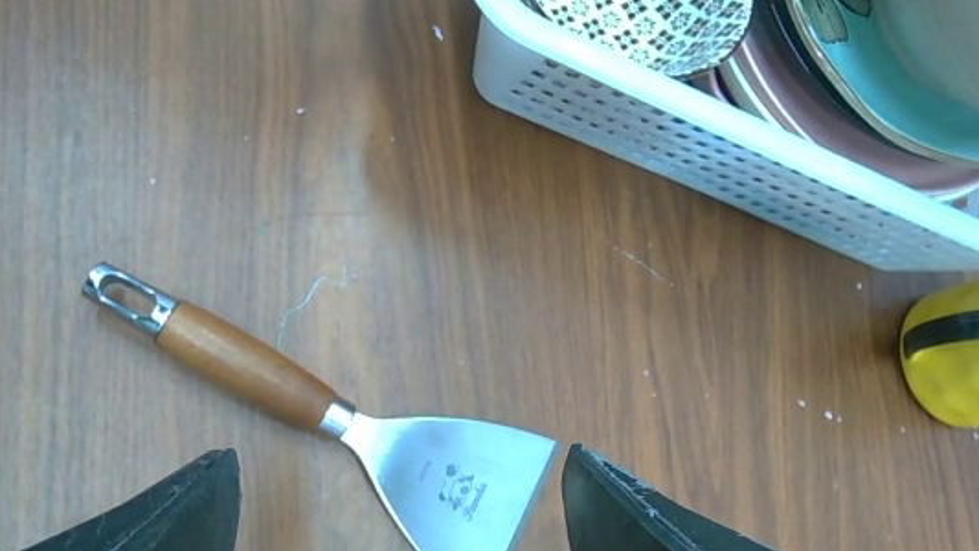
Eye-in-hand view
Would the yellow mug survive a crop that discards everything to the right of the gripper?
no

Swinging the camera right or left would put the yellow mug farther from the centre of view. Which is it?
left

